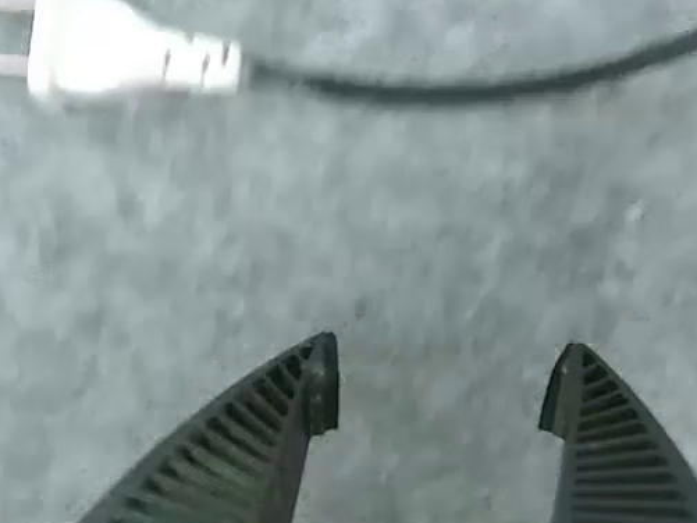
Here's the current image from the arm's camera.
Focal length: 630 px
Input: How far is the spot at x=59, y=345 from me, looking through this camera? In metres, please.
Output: Somewhere near 0.130 metres.
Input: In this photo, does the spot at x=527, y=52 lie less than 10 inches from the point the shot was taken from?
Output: yes
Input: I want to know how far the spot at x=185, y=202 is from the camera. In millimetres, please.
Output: Maybe 136 millimetres.
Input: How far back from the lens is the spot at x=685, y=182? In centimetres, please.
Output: Roughly 15.2 centimetres.
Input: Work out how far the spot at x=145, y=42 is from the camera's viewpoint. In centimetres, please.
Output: 13.7 centimetres from the camera.
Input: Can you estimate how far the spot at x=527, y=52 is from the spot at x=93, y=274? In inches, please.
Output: ~4.3 inches
